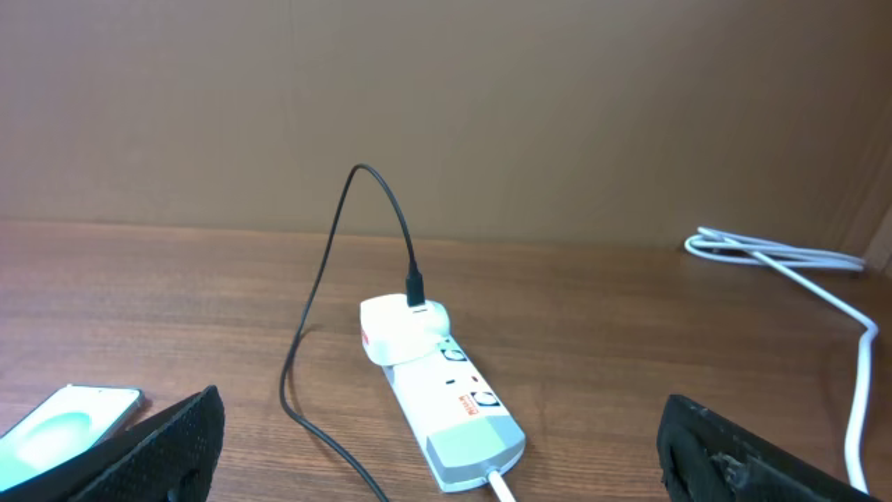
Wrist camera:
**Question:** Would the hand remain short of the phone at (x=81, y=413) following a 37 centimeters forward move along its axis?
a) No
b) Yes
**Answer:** a

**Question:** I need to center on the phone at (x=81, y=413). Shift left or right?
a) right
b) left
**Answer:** b

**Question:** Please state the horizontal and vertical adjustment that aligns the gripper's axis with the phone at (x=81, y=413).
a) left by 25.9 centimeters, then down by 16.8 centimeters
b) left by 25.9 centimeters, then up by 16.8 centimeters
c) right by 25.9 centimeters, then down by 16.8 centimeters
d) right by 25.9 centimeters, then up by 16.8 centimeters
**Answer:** a

